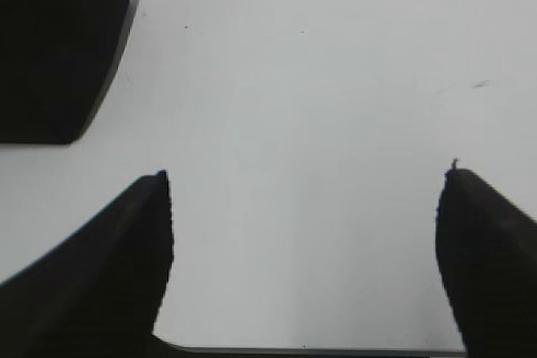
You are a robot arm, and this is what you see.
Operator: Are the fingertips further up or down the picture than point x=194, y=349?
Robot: up
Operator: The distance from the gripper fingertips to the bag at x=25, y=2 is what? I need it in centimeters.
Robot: around 28.2 centimeters
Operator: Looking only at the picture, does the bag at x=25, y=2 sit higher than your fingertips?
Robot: yes
